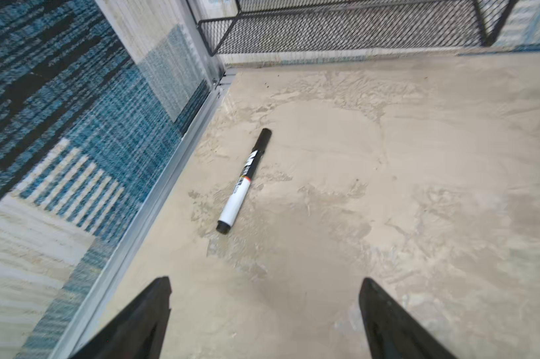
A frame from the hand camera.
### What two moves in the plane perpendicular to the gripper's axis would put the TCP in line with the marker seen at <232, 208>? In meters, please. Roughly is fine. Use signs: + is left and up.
+0.03, -0.06

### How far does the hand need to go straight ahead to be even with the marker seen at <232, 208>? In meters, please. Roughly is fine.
0.14

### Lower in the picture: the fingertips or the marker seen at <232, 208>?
the fingertips

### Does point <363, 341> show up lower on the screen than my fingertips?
yes

